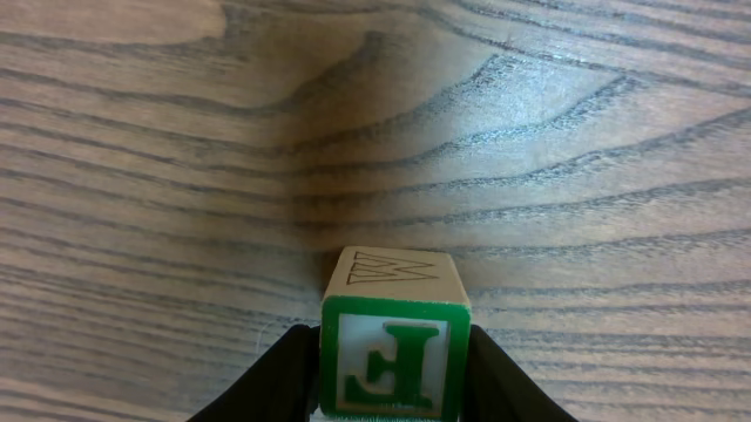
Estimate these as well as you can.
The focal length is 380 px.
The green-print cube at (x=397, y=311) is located 24 millimetres from the end effector's fingertips.
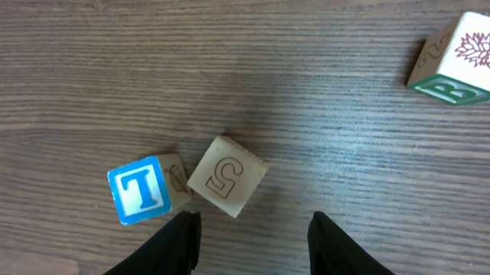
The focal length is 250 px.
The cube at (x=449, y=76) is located 111 millimetres from the end effector's fingertips.
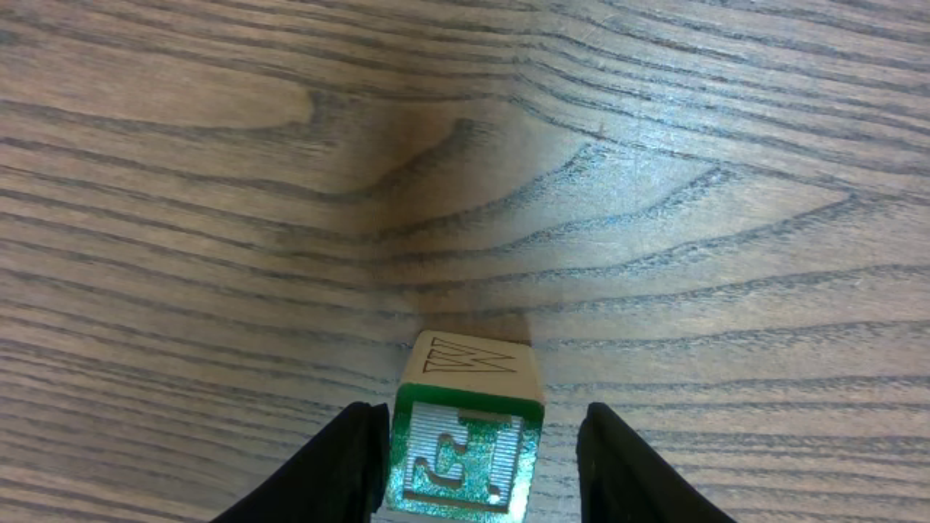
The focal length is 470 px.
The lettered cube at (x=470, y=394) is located 7 millimetres from the end effector's fingertips.
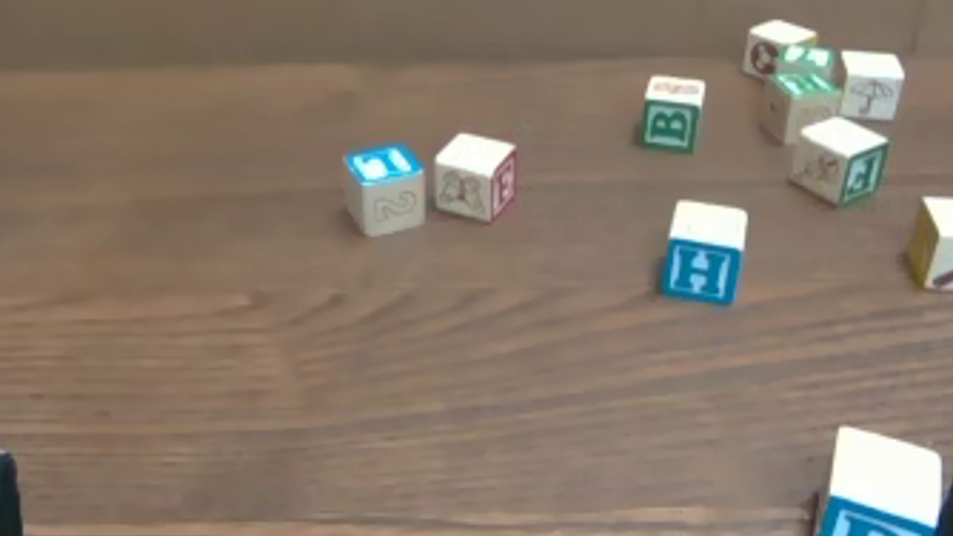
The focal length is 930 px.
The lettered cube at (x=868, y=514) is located 216 millimetres from the end effector's fingertips.
